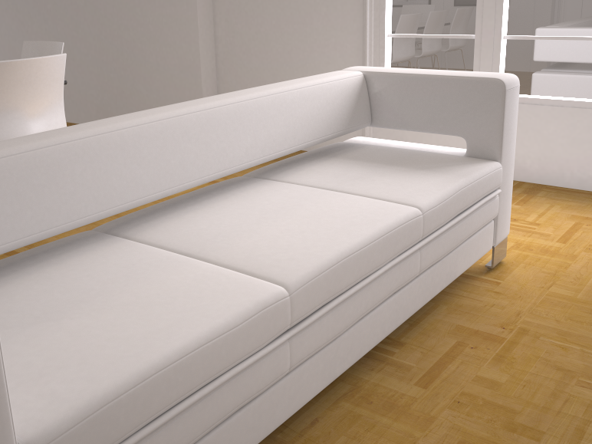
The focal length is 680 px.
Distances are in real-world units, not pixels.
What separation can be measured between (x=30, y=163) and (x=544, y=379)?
171cm

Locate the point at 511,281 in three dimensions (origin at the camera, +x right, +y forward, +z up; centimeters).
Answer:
(91, 295, -25)

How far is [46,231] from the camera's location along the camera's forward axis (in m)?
1.82

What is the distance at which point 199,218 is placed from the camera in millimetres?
2191

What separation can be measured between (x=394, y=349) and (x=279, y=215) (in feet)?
2.16

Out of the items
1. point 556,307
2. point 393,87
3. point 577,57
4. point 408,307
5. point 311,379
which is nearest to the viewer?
point 311,379

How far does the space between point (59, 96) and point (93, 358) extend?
2.72m

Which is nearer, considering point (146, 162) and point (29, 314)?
point (29, 314)

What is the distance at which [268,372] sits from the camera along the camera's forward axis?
1.71 meters

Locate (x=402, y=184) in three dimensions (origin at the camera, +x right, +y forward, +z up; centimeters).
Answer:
(39, 251, 14)

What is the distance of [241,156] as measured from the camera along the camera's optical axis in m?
2.44

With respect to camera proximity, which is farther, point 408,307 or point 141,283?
point 408,307

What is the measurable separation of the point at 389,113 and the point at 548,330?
1.15 meters

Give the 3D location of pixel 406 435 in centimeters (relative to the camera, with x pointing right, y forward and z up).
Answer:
(31, 199, -61)

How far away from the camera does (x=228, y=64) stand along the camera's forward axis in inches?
217

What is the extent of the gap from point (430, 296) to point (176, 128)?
1.09m

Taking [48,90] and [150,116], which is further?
[48,90]

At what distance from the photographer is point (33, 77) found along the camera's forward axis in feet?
11.6

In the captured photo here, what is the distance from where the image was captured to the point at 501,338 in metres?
2.50

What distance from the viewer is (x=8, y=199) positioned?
5.66 ft

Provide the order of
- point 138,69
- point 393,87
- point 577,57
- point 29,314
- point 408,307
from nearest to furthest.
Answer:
1. point 29,314
2. point 408,307
3. point 393,87
4. point 577,57
5. point 138,69

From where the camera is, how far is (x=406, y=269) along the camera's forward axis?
89.3 inches

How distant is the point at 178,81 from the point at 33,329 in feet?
14.4
